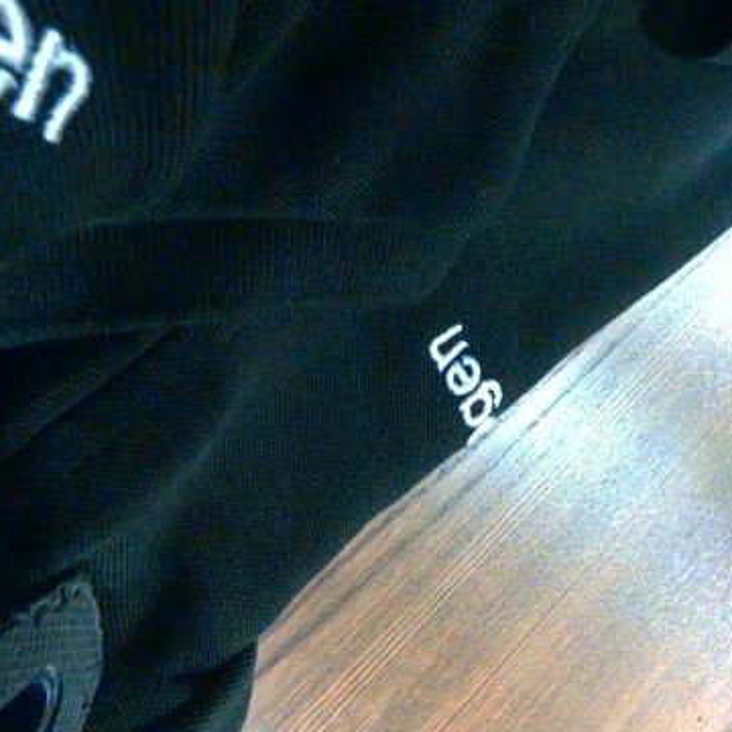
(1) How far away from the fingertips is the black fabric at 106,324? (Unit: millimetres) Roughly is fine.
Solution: 58 millimeters
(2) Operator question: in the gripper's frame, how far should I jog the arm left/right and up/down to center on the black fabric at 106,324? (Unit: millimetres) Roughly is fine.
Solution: 41 millimeters to the left / 39 millimeters up
